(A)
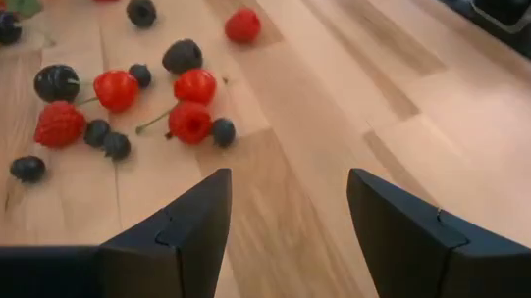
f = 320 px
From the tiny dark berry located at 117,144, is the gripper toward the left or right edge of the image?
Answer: right
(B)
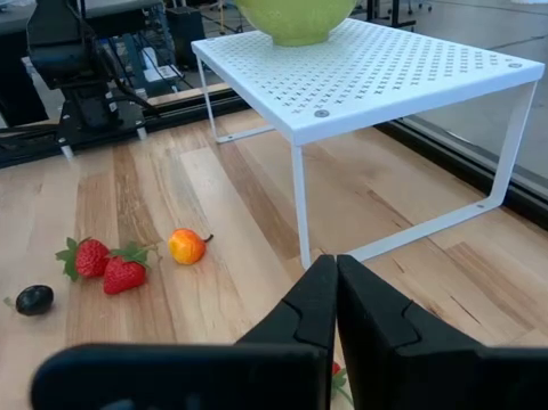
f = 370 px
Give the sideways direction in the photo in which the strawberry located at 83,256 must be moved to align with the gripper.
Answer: right
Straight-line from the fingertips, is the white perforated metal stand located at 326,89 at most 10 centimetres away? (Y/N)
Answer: N.
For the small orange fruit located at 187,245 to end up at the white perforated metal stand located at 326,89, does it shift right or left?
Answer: right
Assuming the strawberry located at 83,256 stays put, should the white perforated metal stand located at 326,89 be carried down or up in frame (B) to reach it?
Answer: down
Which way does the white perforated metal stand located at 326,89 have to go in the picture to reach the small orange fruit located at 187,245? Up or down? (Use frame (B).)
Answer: down
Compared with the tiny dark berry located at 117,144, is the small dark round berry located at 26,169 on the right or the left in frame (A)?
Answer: left
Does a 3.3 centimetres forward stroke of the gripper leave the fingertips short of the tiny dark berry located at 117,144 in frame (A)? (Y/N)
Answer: Y.
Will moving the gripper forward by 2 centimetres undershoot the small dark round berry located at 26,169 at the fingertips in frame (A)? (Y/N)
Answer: Y.
